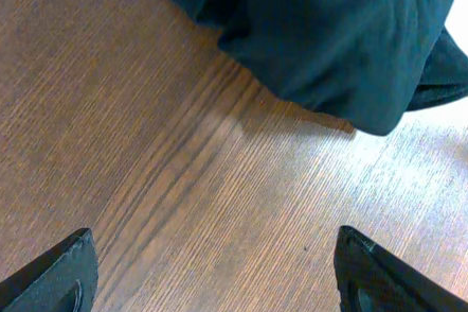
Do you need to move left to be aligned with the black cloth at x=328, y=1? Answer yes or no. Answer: no
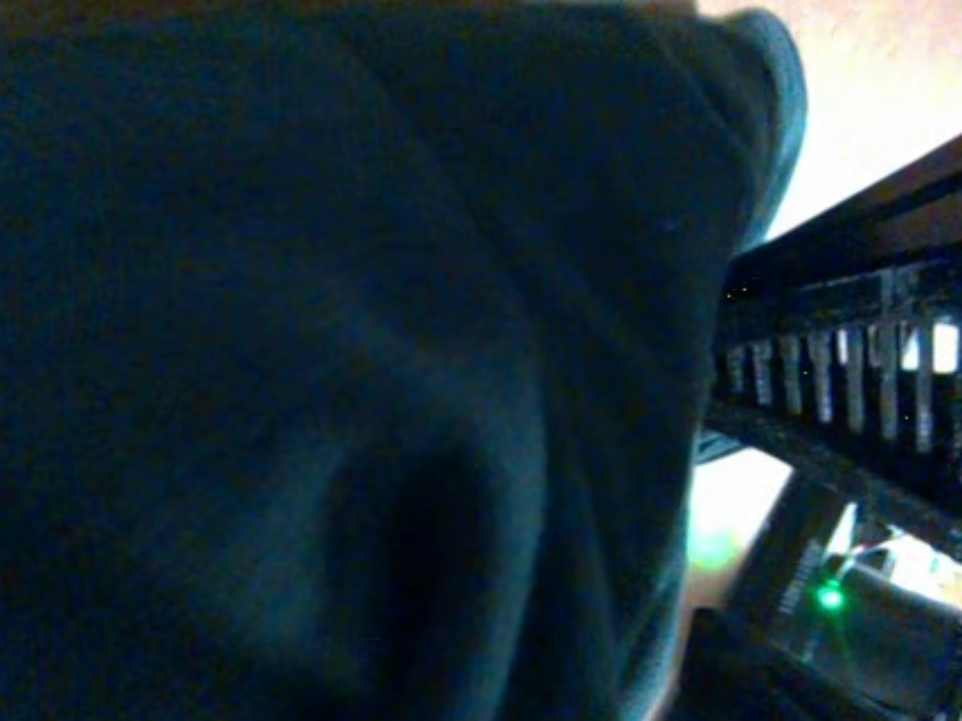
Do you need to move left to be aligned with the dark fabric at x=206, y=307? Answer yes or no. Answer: yes
